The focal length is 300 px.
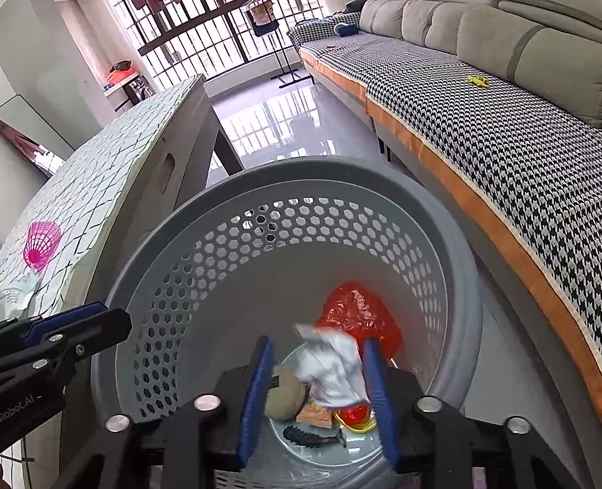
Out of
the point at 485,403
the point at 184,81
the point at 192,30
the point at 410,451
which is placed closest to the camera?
the point at 410,451

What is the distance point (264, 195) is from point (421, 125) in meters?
0.684

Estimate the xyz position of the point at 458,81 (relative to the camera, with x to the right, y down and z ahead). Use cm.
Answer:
(55.7, -61.6, 87.8)

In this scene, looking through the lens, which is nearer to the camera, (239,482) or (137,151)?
(239,482)

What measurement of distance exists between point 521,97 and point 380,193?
0.970m

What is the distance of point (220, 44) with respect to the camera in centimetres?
308.1

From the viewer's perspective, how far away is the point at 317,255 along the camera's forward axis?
0.974 feet

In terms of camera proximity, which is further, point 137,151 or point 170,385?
point 137,151

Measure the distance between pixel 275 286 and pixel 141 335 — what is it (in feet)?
0.503

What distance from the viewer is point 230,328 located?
31.5 cm

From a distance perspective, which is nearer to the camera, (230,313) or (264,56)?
(230,313)

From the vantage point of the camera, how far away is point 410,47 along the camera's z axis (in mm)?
1376

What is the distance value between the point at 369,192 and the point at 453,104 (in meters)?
0.766

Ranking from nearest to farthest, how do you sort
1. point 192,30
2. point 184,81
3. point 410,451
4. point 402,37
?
point 410,451 → point 184,81 → point 402,37 → point 192,30

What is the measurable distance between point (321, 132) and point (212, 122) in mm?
1181

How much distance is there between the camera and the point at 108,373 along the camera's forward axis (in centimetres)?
16.9

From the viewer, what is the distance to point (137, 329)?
0.220 meters

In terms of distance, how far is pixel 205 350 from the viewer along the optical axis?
0.288m

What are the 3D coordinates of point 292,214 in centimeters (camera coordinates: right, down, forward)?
(-0.8, -2.7, 27.6)

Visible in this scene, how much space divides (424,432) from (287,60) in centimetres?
391.6

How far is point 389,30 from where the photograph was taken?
1.679 metres

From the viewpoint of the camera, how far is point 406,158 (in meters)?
1.034

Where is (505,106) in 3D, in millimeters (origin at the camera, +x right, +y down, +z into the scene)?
(604, -439, 689)
